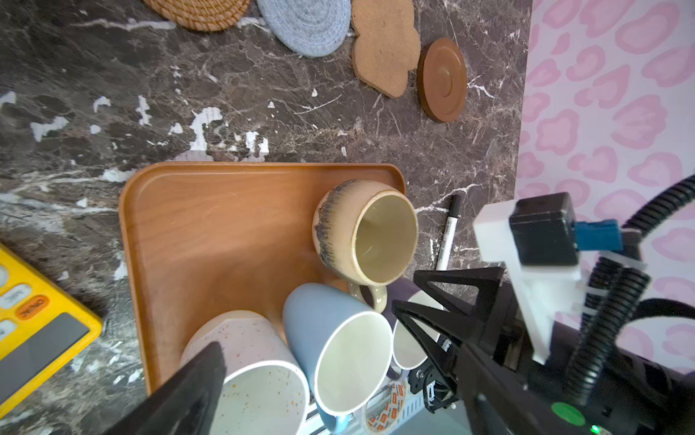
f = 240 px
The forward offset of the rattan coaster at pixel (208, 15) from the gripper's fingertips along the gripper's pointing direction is 19.3 centimetres.
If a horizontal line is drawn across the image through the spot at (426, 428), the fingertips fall above it.
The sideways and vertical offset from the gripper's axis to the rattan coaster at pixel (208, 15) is 10.5 centimetres left and 13.8 centimetres up.
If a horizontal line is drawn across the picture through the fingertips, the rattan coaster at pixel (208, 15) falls above it.
